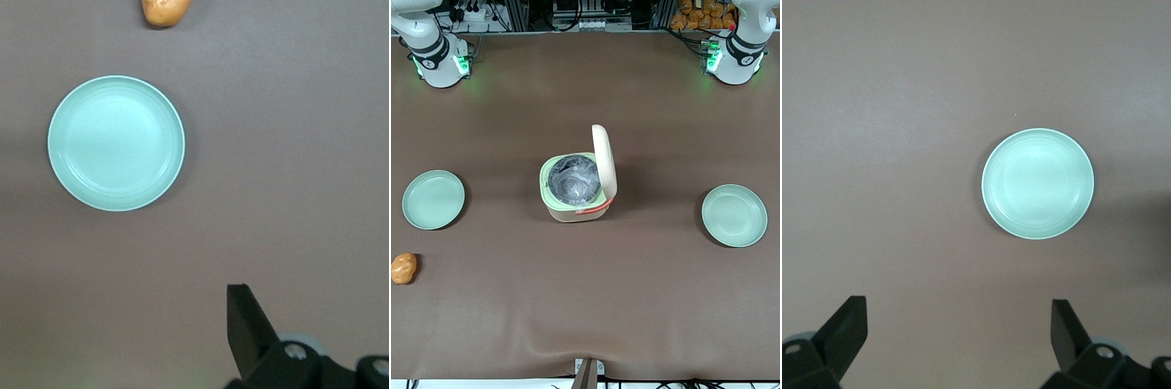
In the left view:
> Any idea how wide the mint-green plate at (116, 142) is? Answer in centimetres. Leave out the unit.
19.8
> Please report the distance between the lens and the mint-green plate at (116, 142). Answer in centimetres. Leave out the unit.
60.3
